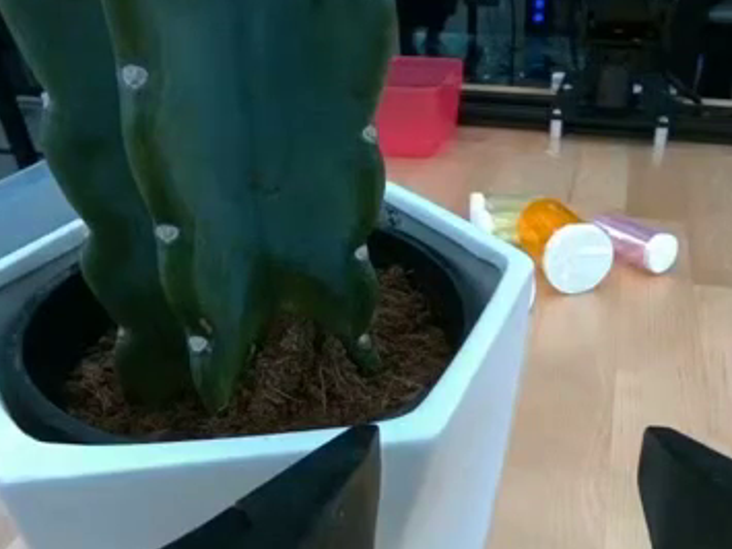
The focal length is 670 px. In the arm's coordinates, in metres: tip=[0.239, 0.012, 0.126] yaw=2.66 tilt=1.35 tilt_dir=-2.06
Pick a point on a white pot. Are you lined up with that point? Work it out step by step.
White pot: at (104, 500)
Spot straight below the gripper: below the image
Error right in the image ≈ -0.067 m
Error up in the image ≈ -0.003 m
Image right, in the arm's axes = (cos(yaw), sin(yaw)) = (cos(2.66), sin(2.66)) = (-0.886, 0.463)
Image up, in the arm's axes = (-sin(yaw), cos(yaw)) = (-0.463, -0.886)
Move = error right * image right + error up * image up = -0.067 * (-0.886, 0.463) + (-0.003) * (-0.463, -0.886) = (0.061, -0.028) m
New position = tip + move = (0.239, 0.012) + (0.061, -0.028) = (0.300, -0.016) m
Length of the move = sqrt(0.061^2 + (-0.028)^2) = 0.067 m
Lined up (within 0.02 m)? 0.067 >= 0.02, so no
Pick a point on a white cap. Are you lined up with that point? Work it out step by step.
White cap: at (580, 250)
Spot straight below the gripper: below the image
Error right in the image ≈ 0.073 m
Error up in the image ≈ 0.311 m
Image right, in the arm's axes = (cos(yaw), sin(yaw)) = (cos(2.66), sin(2.66)) = (-0.886, 0.463)
Image up, in the arm's axes = (-sin(yaw), cos(yaw)) = (-0.463, -0.886)
Move = error right * image right + error up * image up = 0.073 * (-0.886, 0.463) + 0.311 * (-0.463, -0.886) = (-0.209, -0.242) m
New position = tip + move = (0.239, 0.012) + (-0.209, -0.242) = (0.030, -0.230) m
Length of the move = sqrt((-0.209)^2 + (-0.242)^2) = 0.320 m
Lined up (within 0.02 m)? 0.320 >= 0.02, so no
